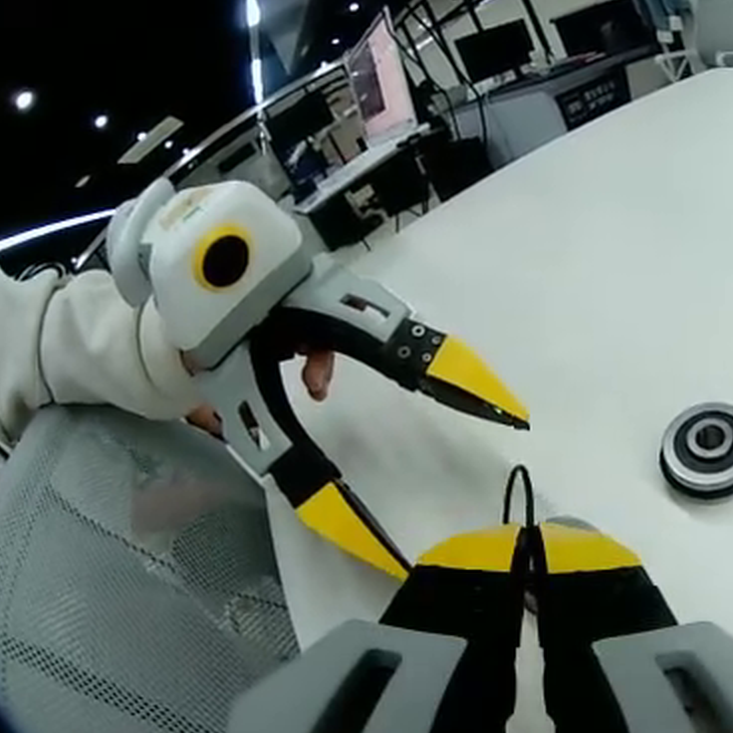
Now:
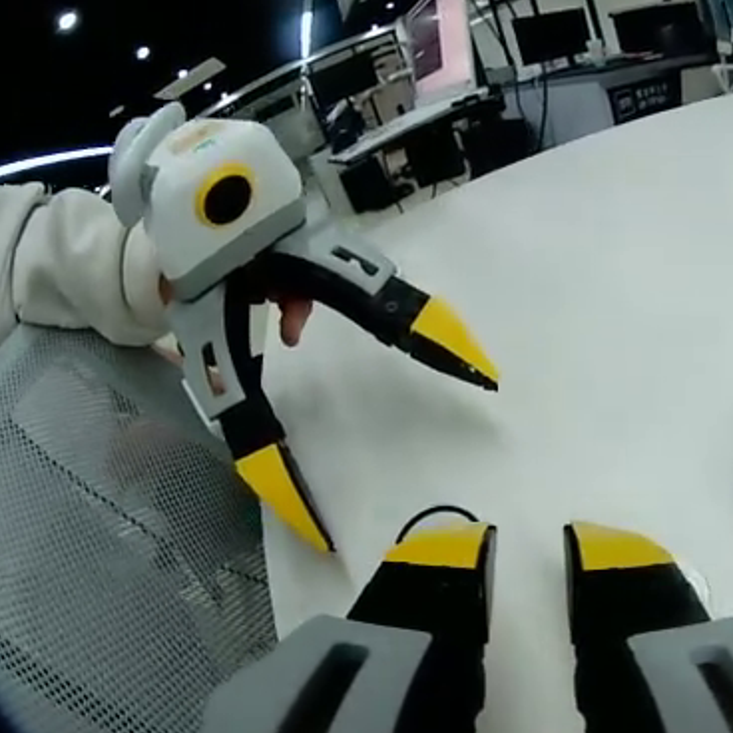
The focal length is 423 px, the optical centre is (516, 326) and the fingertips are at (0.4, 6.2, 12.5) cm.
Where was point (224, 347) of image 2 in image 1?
[260, 404]
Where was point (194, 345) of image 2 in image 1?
[229, 407]
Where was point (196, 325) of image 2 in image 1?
[227, 388]
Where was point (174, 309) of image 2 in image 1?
[201, 378]
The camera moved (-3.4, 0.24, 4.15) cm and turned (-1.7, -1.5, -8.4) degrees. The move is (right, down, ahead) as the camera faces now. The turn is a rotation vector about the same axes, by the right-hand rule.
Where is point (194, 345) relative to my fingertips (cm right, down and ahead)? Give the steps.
In image 1: (229, 407)
Lens distortion: too large to triangulate
Estimated depth ≈ 14.8 cm
Right of the camera ≈ -14.3 cm
Down from the camera ≈ 0.8 cm
From the fingertips = (right, down, depth) − fingertips = (-14.3, 0.8, 14.8) − (0.4, 6.2, 12.5) = (-14.7, -5.4, 2.3) cm
Between the fingers? no
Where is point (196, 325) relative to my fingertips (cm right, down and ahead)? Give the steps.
In image 1: (227, 388)
Lens distortion: too large to triangulate
Estimated depth ≈ 15.1 cm
Right of the camera ≈ -14.5 cm
Down from the camera ≈ 0.0 cm
From the fingertips = (right, down, depth) − fingertips = (-14.5, 0.0, 15.1) − (0.4, 6.2, 12.5) = (-14.9, -6.2, 2.6) cm
Between the fingers? no
